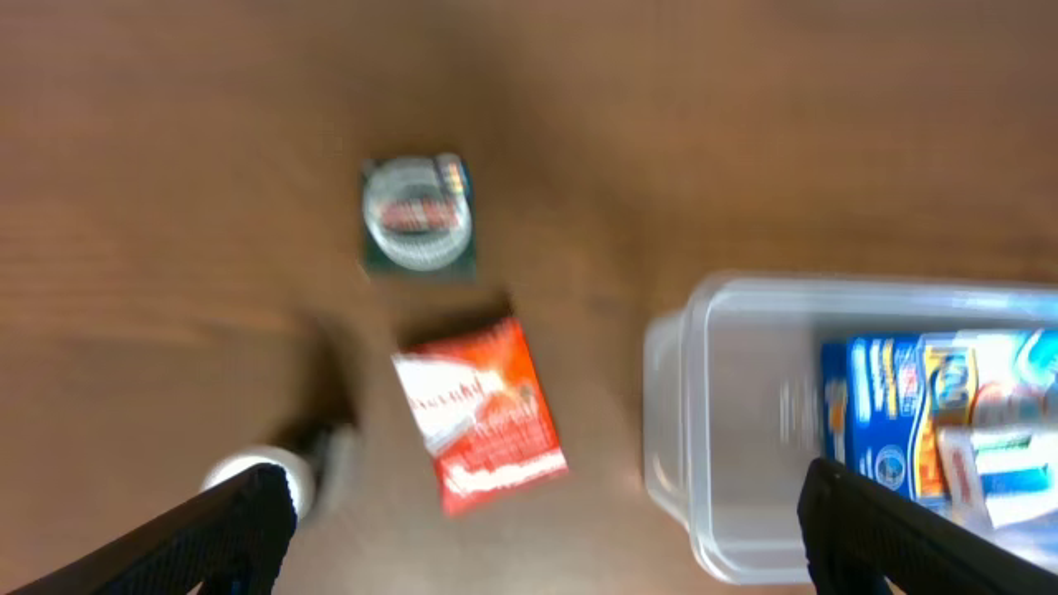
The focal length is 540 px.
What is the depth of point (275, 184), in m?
0.319
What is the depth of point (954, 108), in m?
0.394
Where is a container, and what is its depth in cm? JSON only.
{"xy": [733, 448], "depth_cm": 33.1}
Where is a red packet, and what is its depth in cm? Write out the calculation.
Pixel: (468, 374)
Opposite edges: (455, 339), (507, 490)
Span in pixels = √((507 − 455)² + (490 − 339)²) = 160 px
Physical span ≈ 8.4 cm
Distance = focal length × physical span / span in pixels = 540 × 8.4 / 160 = 28.4 cm
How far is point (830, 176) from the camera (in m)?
0.371
